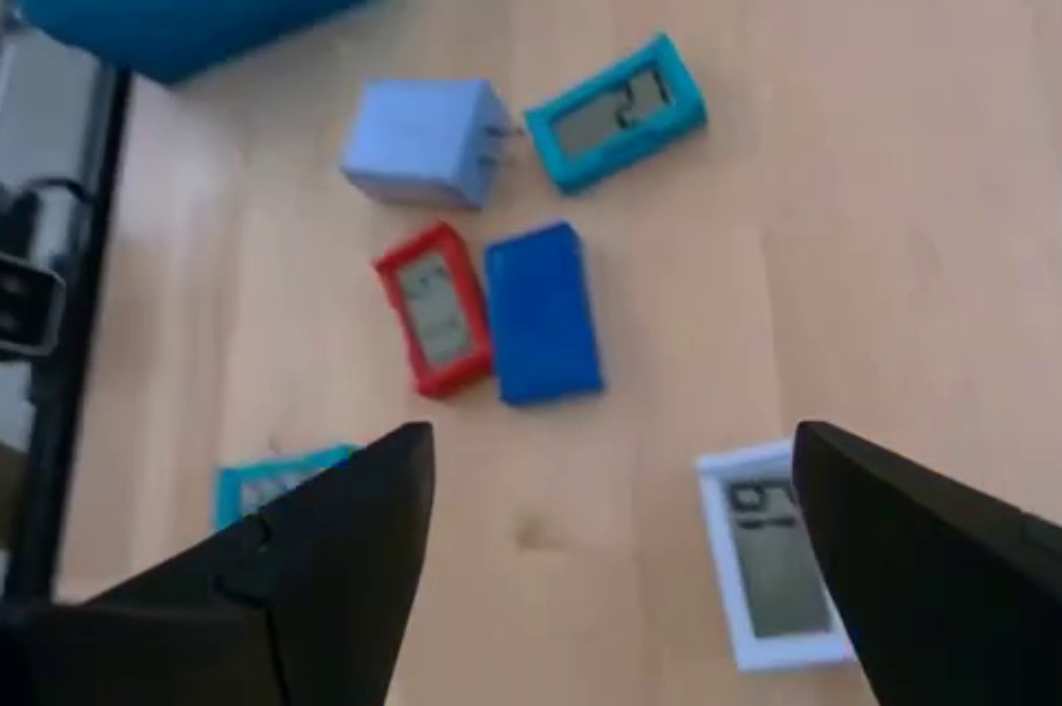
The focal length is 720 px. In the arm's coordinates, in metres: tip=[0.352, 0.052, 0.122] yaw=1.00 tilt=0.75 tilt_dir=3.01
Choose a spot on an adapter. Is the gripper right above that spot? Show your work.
Adapter: pixel (425, 140)
Where the gripper would land: (743, 503)
Offset right in the image: about -0.109 m
Offset up in the image: about 0.140 m
Image right, in the arm's axes = (cos(yaw), sin(yaw)) = (cos(1.00), sin(1.00)) = (0.540, 0.841)
Image up, in the arm's axes = (-sin(yaw), cos(yaw)) = (-0.841, 0.540)
Move = offset right * image right + offset up * image up = -0.109 * (0.540, 0.841) + 0.140 * (-0.841, 0.540) = (-0.177, -0.016) m
New position = tip + move = (0.352, 0.052) + (-0.177, -0.016) = (0.175, 0.036) m
Distance to move = sqrt((-0.177)^2 + (-0.016)^2) = 0.178 m
Lined up (within 0.02 m)? 0.178 >= 0.02, so no
